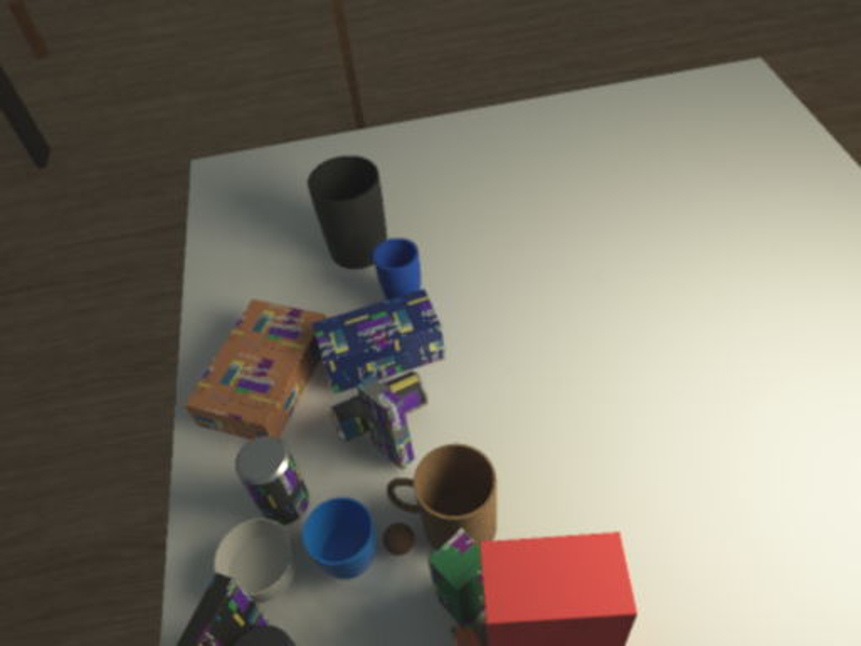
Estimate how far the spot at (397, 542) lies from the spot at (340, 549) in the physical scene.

Approximately 0.083 m.

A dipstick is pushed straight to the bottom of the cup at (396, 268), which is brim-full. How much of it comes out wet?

Approximately 0.103 m.

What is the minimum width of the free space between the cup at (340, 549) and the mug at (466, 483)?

Approximately 0.030 m.

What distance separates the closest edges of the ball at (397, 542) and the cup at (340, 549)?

Approximately 0.008 m.

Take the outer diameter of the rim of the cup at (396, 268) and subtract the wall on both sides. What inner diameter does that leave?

Approximately 0.060 m.

